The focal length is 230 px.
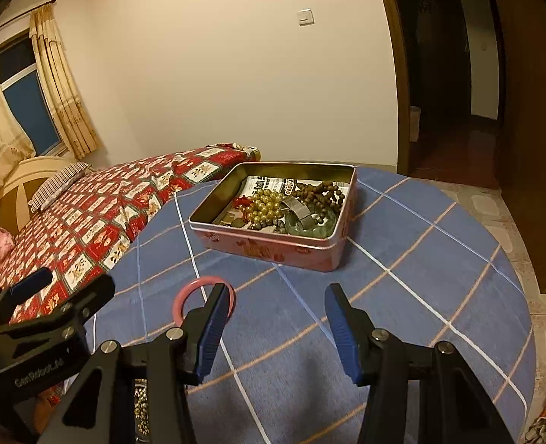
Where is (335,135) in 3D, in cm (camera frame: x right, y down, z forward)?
(37.7, -52.9, 131.7)

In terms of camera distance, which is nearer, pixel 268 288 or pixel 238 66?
pixel 268 288

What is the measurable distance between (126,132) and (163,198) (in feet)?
6.749

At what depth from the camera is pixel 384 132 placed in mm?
1177

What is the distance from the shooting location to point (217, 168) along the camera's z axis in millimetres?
554

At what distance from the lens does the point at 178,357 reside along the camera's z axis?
0.066m

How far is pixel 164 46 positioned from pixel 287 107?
1.083 metres

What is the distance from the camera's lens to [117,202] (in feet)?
1.817

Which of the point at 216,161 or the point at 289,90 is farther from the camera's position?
the point at 289,90

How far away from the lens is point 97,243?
1.342ft

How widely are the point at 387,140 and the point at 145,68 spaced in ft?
6.224

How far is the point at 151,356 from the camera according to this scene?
0.061 meters

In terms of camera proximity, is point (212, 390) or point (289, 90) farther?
point (289, 90)

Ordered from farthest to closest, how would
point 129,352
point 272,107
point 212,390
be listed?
point 272,107, point 212,390, point 129,352

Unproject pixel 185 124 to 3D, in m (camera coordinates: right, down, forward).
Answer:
(-0.710, -0.789, 1.678)

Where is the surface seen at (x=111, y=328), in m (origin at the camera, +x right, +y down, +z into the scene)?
(-0.219, 0.141, 0.234)

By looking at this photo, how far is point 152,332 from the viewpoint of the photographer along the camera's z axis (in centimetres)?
22.9

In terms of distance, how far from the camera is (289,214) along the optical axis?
0.975 ft

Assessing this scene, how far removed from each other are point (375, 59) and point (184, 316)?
1331 millimetres

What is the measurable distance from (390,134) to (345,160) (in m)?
0.346

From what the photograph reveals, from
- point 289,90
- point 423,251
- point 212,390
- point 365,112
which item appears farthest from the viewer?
point 289,90

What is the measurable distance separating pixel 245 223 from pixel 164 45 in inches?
69.16

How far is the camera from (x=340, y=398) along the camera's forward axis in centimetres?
14.0
